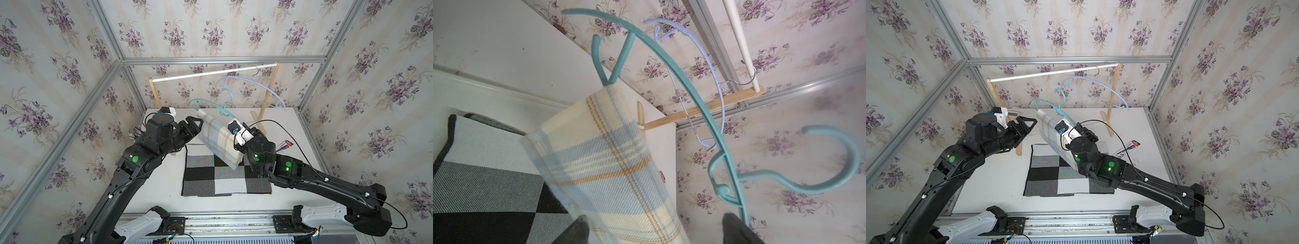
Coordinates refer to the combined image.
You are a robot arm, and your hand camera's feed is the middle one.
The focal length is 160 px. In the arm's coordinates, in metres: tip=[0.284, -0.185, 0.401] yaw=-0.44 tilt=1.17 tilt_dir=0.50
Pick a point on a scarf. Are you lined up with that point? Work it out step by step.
Scarf: at (618, 187)
Where the gripper would land if lowered straight down: (497, 204)
Error right in the image ~ 0.034 m
Error up in the image ~ 0.021 m
Image right, in the arm's axes = (cos(yaw), sin(yaw)) = (cos(-0.44), sin(-0.44)) = (0.905, -0.426)
Image up, in the arm's axes = (-sin(yaw), cos(yaw)) = (0.426, 0.905)
Move = error right * image right + error up * image up = 0.034 * (0.905, -0.426) + 0.021 * (0.426, 0.905) = (0.040, 0.005) m
Target = tip + move = (0.284, -0.185) + (0.040, 0.005) = (0.324, -0.180) m
Distance to move = sqrt(0.040**2 + 0.005**2) = 0.040 m
Lined up (within 0.02 m)? 0.040 >= 0.02, so no
